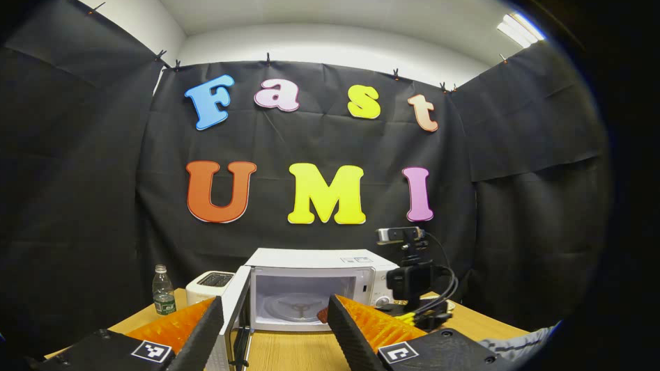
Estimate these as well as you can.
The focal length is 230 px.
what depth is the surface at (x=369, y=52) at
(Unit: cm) 125.1 cm
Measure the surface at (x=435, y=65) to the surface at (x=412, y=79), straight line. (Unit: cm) 43.8 cm
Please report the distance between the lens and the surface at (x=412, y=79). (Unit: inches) 49.3 in
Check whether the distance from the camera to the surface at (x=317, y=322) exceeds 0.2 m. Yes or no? yes
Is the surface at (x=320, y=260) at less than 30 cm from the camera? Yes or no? no
